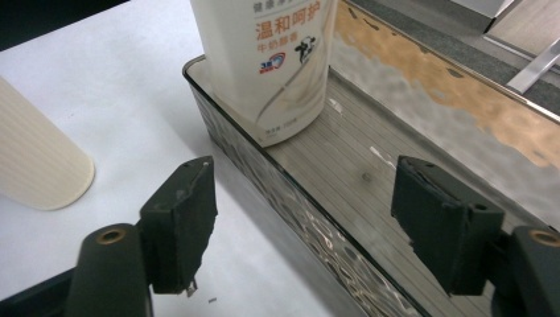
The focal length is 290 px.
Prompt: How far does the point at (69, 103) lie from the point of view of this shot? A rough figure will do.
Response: approximately 29 cm

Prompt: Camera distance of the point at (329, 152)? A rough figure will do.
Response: approximately 25 cm

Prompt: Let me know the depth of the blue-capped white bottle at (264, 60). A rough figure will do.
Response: approximately 17 cm

